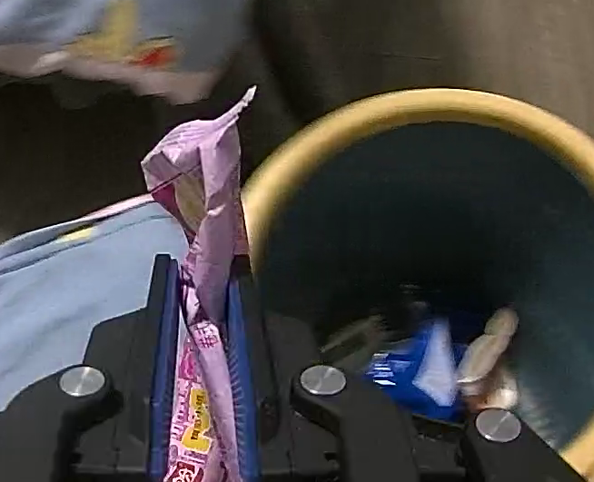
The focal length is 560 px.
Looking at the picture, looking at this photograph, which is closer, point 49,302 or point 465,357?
point 49,302

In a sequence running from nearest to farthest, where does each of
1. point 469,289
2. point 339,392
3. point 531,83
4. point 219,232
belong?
point 339,392 < point 219,232 < point 469,289 < point 531,83

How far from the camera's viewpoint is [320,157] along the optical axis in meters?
0.346

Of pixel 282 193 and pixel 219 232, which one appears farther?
pixel 282 193

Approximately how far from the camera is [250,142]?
52.8cm

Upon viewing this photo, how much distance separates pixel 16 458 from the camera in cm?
6.1

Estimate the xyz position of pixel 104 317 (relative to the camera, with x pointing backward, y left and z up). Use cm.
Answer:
(-32.8, 11.6, -4.9)

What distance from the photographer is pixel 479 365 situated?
1.443 ft

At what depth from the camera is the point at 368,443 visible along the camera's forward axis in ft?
0.236

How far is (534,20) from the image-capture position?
741 millimetres

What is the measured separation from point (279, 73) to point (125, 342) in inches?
16.84

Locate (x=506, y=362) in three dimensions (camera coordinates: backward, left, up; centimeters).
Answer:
(-48.7, -19.5, -11.7)

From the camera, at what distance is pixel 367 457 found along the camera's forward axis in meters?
0.069

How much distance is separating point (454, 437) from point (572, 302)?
34.8 cm

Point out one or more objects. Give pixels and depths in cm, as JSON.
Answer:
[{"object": "pink snack wrapper", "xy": [210, 219], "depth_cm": 10.9}]

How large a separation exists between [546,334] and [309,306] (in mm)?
202

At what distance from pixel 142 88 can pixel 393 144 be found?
0.549 feet

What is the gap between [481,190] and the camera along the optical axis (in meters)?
0.396
